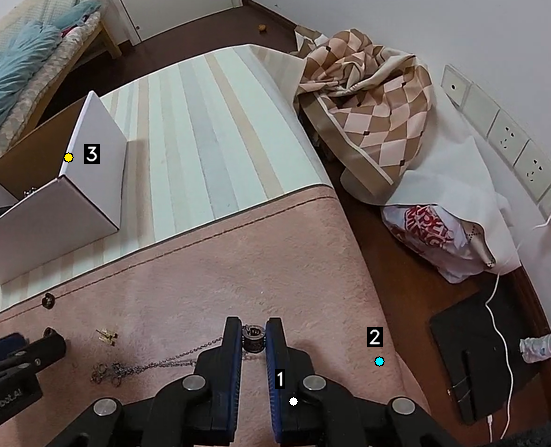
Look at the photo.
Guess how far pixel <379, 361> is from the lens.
5.1 inches.
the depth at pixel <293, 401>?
2.6 inches.
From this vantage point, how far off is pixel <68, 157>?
5.9 inches.
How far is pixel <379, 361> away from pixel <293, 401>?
3.3 inches.
